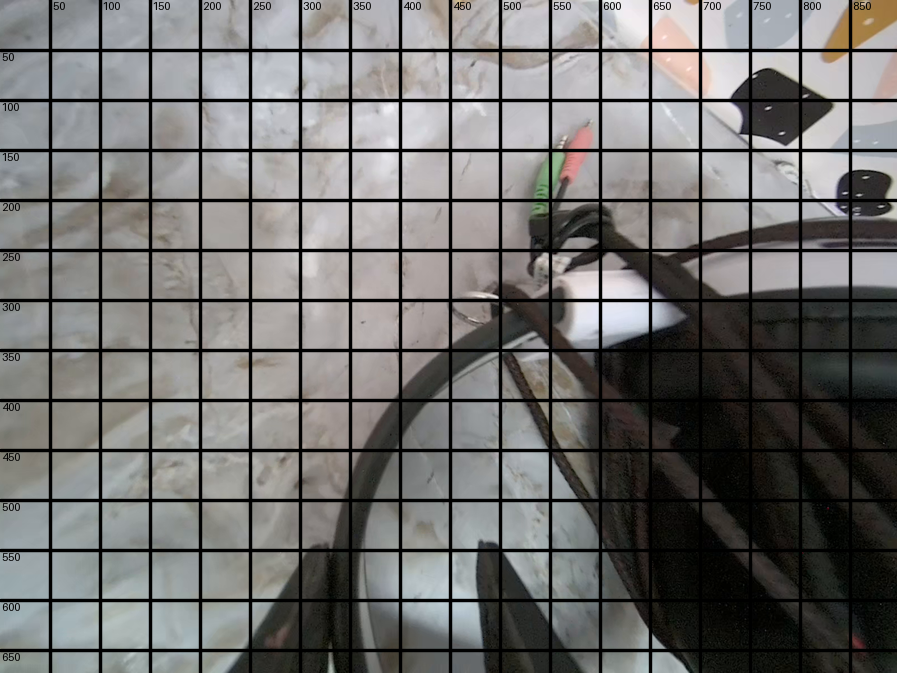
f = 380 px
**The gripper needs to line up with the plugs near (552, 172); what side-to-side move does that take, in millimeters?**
Right by 67 millimetres

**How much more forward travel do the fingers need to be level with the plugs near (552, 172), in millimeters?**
125 millimetres

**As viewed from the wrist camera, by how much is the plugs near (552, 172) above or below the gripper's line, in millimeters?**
Up by 80 millimetres

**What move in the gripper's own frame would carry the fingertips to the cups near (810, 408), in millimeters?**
Right by 86 millimetres, up by 43 millimetres and forward by 4 millimetres

